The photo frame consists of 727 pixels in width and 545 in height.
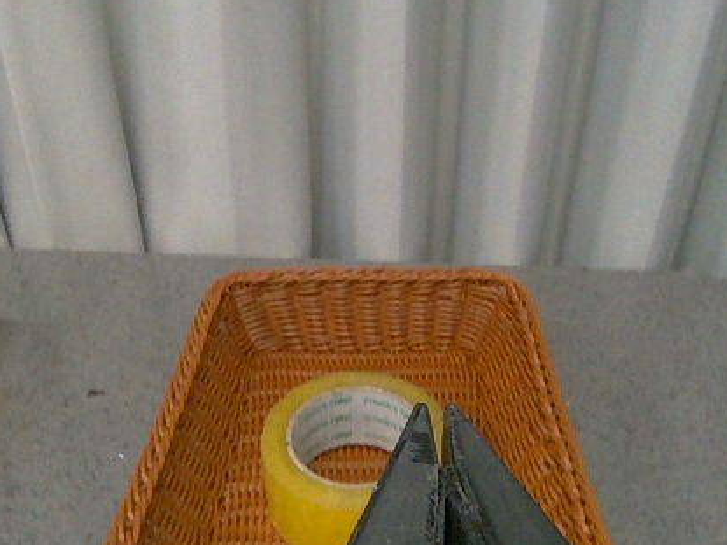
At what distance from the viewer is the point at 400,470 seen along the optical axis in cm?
8.2

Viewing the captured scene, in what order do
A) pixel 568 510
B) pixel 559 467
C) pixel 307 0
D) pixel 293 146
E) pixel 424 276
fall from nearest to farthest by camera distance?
1. pixel 568 510
2. pixel 559 467
3. pixel 424 276
4. pixel 307 0
5. pixel 293 146

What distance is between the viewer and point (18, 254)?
2.355ft

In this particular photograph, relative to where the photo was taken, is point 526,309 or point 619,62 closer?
point 526,309

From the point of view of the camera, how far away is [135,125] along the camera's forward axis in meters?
0.660

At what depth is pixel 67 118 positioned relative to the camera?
0.630m

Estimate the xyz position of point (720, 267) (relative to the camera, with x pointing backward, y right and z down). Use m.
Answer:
(-0.721, 0.370, -0.006)

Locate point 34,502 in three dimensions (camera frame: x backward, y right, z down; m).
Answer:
(-0.446, -0.212, 0.147)

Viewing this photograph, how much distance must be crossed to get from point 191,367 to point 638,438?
316mm

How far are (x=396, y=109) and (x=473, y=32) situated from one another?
3.84 inches

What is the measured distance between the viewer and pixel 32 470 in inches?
18.46

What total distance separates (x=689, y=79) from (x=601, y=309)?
0.707 feet

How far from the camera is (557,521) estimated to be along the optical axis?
14.72 inches

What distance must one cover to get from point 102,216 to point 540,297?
43.8 cm

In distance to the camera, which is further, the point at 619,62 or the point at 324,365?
the point at 619,62

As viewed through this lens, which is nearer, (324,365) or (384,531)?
(384,531)

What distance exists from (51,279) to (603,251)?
0.554m

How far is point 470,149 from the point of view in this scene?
2.226 feet

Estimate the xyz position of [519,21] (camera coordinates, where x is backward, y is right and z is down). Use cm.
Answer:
(-59.9, 13.5, -21.7)

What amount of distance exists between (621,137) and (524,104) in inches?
4.09

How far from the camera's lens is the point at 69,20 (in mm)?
584

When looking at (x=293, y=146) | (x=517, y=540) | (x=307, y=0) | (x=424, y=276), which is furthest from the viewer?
(x=293, y=146)

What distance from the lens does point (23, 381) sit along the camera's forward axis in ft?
1.795
